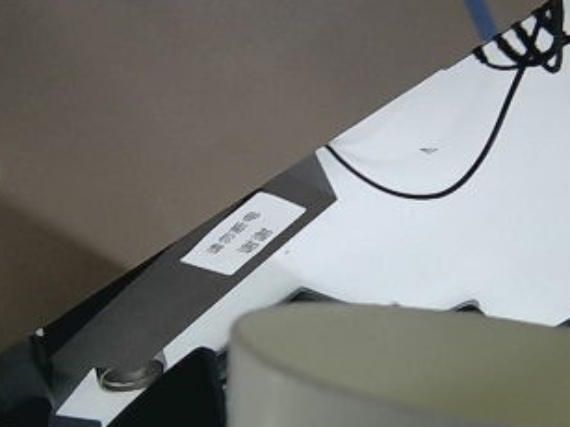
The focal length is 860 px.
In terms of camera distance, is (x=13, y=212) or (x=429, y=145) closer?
(x=13, y=212)

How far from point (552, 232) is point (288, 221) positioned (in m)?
0.399

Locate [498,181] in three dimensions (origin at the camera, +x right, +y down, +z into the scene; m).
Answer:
(0.195, -0.030, 0.774)

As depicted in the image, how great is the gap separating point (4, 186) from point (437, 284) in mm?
546

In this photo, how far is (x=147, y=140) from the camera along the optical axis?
1.443 feet

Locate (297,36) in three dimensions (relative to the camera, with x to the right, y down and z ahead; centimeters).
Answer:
(0.7, -8.6, 41.9)

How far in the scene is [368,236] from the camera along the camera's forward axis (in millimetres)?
772

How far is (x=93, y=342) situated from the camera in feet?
2.068

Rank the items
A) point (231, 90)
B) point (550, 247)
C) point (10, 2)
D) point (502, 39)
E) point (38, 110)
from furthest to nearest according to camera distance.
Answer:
point (550, 247)
point (502, 39)
point (231, 90)
point (38, 110)
point (10, 2)

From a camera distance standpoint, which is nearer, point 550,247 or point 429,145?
point 429,145

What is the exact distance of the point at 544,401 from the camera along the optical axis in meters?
0.152

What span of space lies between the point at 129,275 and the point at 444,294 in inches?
16.64

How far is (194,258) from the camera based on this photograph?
59.2 cm

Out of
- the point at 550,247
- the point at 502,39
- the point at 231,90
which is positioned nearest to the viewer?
the point at 231,90

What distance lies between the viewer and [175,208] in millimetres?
489

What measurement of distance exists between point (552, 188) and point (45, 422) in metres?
0.502

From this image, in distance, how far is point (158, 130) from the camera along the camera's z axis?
1.436 ft

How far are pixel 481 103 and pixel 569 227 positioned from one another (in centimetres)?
27.2

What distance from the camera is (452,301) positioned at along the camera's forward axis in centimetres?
92.4

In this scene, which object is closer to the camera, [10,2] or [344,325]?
[344,325]

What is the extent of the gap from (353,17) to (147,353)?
350 millimetres

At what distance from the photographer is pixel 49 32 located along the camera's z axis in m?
0.373

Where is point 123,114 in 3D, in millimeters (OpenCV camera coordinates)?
(-77, -48, 421)
